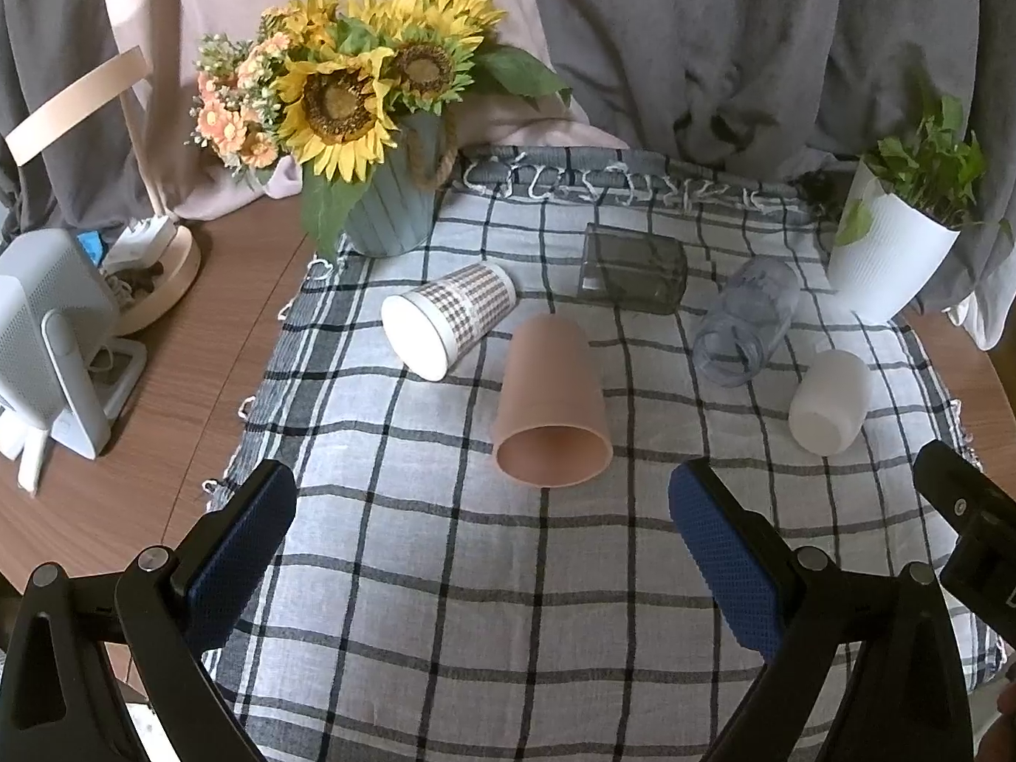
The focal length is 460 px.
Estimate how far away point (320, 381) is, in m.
0.359
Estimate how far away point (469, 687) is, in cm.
20.9
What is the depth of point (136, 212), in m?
0.548
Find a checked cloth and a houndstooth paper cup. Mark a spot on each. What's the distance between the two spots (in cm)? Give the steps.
Checked cloth: at (444, 625), depth ≈ 23.6 cm
Houndstooth paper cup: at (432, 324), depth ≈ 31.4 cm
Gap across the image ≈ 18.5 cm
Depth gap = 31.4 − 23.6 = 7.8 cm
Straight-line distance = √(gap across the image² + depth gap²) = √(18.5² + 7.8²) = 20.1 cm
